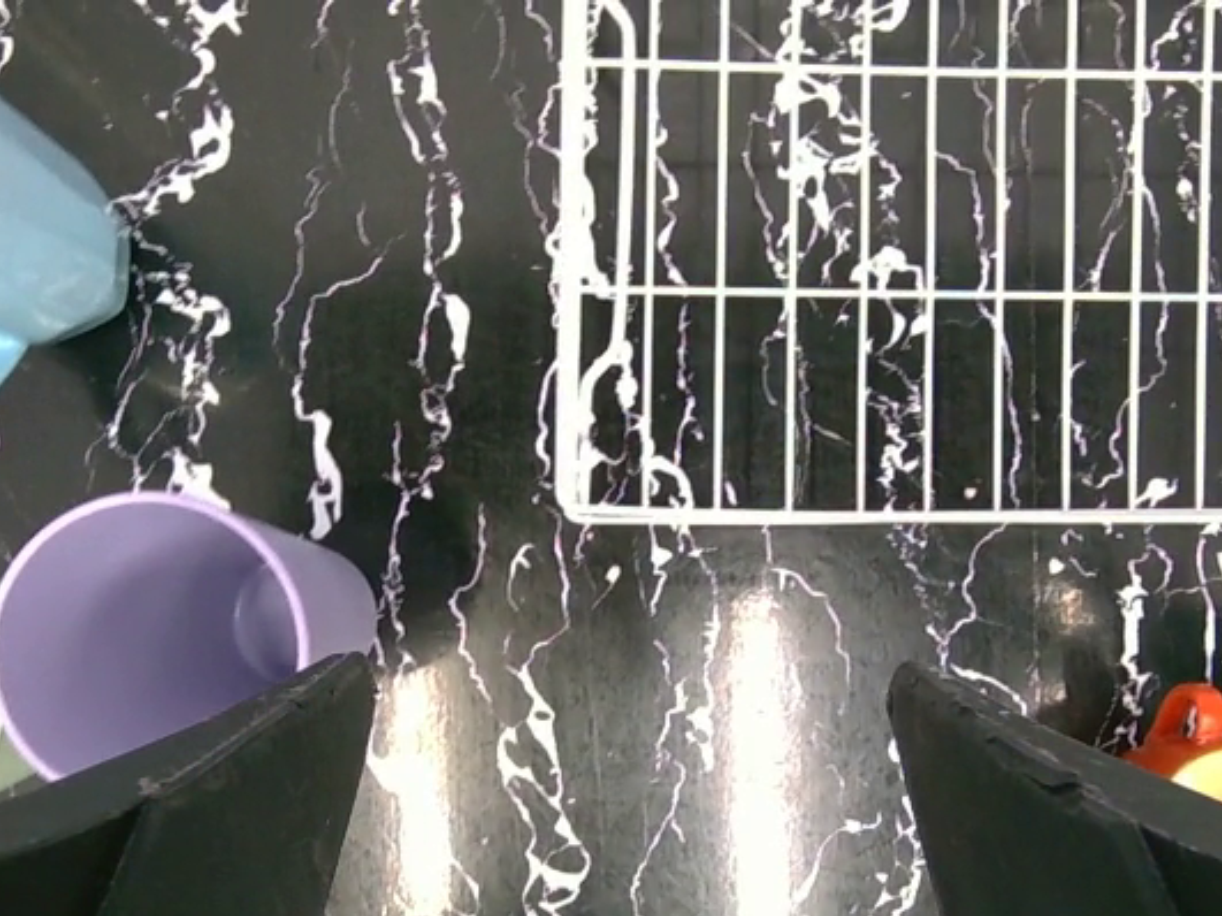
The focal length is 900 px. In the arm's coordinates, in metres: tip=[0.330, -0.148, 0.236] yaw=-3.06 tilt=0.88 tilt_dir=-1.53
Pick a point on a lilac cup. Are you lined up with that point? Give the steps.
Lilac cup: at (155, 608)
Where the gripper would land, going straight down: (614, 612)
Gap right in the image: about -0.160 m
Gap up in the image: about 0.002 m
Image right, in the arm's axes = (cos(yaw), sin(yaw)) = (cos(-3.06), sin(-3.06)) = (-0.997, -0.082)
Image up, in the arm's axes = (-sin(yaw), cos(yaw)) = (0.082, -0.997)
Move = gap right * image right + gap up * image up = -0.160 * (-0.997, -0.082) + 0.002 * (0.082, -0.997) = (0.160, 0.011) m
New position = tip + move = (0.330, -0.148) + (0.160, 0.011) = (0.490, -0.137) m
Length of the move = sqrt(0.160^2 + 0.011^2) = 0.160 m
Lined up (within 0.02 m)? 0.160 >= 0.02, so no
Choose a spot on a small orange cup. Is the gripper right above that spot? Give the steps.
Small orange cup: at (1188, 749)
Where the gripper would land, going straight down: (614, 612)
Gap right in the image: about 0.216 m
Gap up in the image: about -0.047 m
Image right, in the arm's axes = (cos(yaw), sin(yaw)) = (cos(-3.06), sin(-3.06)) = (-0.997, -0.082)
Image up, in the arm's axes = (-sin(yaw), cos(yaw)) = (0.082, -0.997)
Move = gap right * image right + gap up * image up = 0.216 * (-0.997, -0.082) + (-0.047) * (0.082, -0.997) = (-0.219, 0.029) m
New position = tip + move = (0.330, -0.148) + (-0.219, 0.029) = (0.111, -0.119) m
Length of the move = sqrt((-0.219)^2 + 0.029^2) = 0.221 m
Lined up (within 0.02 m)? 0.221 >= 0.02, so no
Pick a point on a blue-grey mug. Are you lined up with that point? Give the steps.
Blue-grey mug: at (17, 240)
Where the gripper would land, going straight down: (614, 612)
Gap right in the image: about -0.193 m
Gap up in the image: about 0.120 m
Image right, in the arm's axes = (cos(yaw), sin(yaw)) = (cos(-3.06), sin(-3.06)) = (-0.997, -0.082)
Image up, in the arm's axes = (-sin(yaw), cos(yaw)) = (0.082, -0.997)
Move = gap right * image right + gap up * image up = -0.193 * (-0.997, -0.082) + 0.120 * (0.082, -0.997) = (0.202, -0.104) m
New position = tip + move = (0.330, -0.148) + (0.202, -0.104) = (0.532, -0.252) m
Length of the move = sqrt(0.202^2 + (-0.104)^2) = 0.227 m
Lined up (within 0.02 m)? 0.227 >= 0.02, so no
